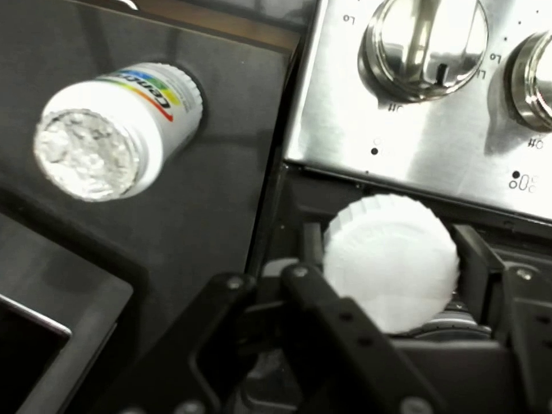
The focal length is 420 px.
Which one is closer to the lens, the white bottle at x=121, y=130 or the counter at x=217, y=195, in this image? The white bottle, by the look of it.
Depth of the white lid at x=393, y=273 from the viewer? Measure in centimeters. Roughly 15.5 cm from the viewpoint.
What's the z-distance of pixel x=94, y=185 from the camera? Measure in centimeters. It's roughly 18.7 cm from the lens.
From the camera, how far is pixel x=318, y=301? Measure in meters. I'd say 0.105 m.
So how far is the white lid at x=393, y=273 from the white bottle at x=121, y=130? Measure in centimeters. Close to 12.2 cm.
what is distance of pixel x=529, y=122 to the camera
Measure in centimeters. Roughly 18.8 cm.
